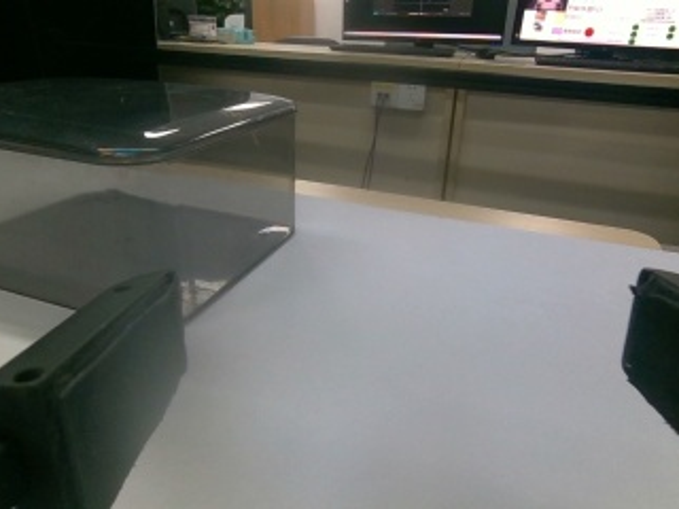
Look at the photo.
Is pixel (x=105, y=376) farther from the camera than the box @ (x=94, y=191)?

nope

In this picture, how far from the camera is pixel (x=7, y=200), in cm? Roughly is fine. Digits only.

26

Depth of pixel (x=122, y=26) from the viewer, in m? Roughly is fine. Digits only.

1.29

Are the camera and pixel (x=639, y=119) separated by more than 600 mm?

yep

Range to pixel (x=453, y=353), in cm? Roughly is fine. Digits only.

24

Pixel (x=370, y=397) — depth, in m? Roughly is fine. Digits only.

0.21

